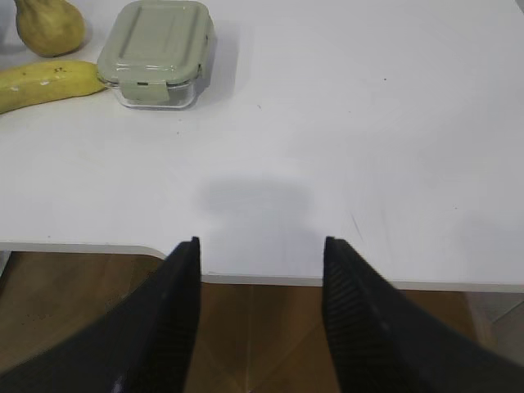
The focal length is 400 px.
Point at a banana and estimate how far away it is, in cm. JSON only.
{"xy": [45, 83], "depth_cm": 42.6}
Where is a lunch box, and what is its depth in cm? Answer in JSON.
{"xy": [156, 50], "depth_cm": 39.4}
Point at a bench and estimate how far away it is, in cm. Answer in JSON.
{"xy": [394, 123], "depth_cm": 43.2}
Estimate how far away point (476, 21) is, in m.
0.548
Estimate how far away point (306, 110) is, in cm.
44.3
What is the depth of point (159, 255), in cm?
34.2
